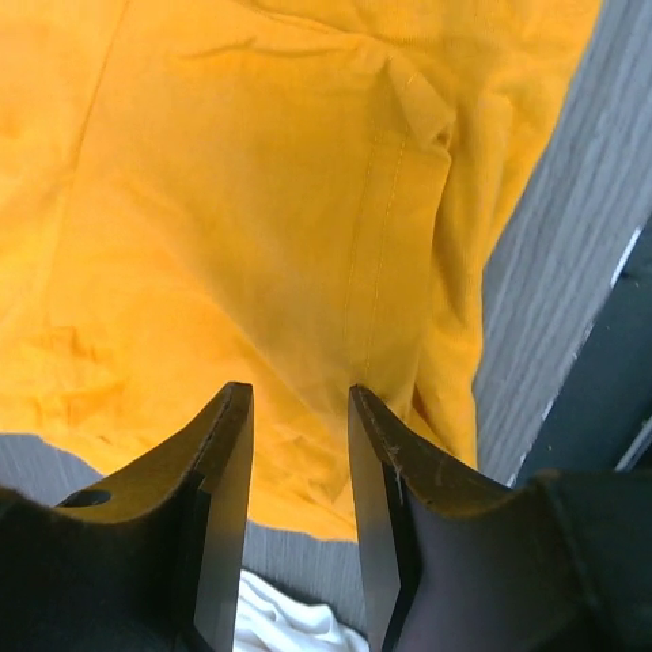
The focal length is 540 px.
What's the forward offset of the cloth at column 196, row 196 from the fingertips along the tool axis?
Answer:
5.2 cm
Test item: indicate whether the cloth at column 196, row 196 is located left or right of the gripper.
Answer:
left
